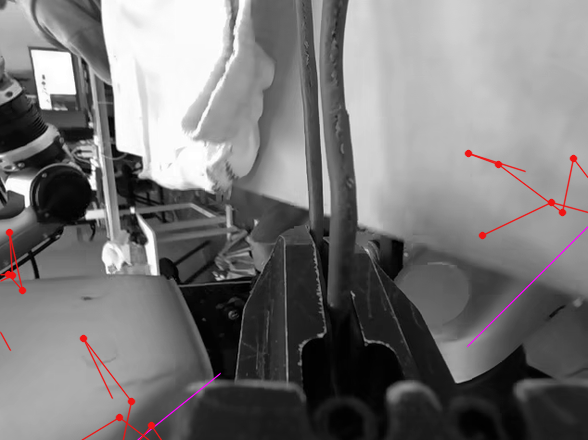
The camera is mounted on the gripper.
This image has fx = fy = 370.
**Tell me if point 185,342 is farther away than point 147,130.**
No

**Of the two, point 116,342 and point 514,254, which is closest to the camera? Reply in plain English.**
The nearer one is point 514,254.

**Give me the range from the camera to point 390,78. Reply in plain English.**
Estimated at 11.9 cm.

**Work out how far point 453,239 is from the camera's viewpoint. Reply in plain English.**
Estimated at 10.9 cm.

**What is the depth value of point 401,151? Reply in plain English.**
Around 12.0 cm.

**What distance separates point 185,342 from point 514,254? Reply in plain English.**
roughly 20.8 cm

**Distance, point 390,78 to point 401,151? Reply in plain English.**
2.4 cm or so.

